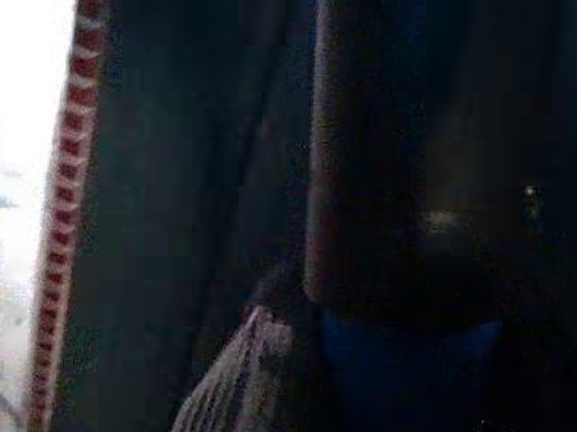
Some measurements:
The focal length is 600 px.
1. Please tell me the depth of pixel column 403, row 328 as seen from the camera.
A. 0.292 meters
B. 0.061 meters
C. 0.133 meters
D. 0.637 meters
B. 0.061 meters
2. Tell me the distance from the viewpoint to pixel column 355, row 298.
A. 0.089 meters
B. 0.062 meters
B. 0.062 meters
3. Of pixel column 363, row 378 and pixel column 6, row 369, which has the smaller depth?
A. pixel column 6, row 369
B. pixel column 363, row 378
B. pixel column 363, row 378
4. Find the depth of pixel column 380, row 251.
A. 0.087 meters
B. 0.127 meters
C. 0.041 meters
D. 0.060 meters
D. 0.060 meters
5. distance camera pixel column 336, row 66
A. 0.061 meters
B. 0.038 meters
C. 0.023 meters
A. 0.061 meters
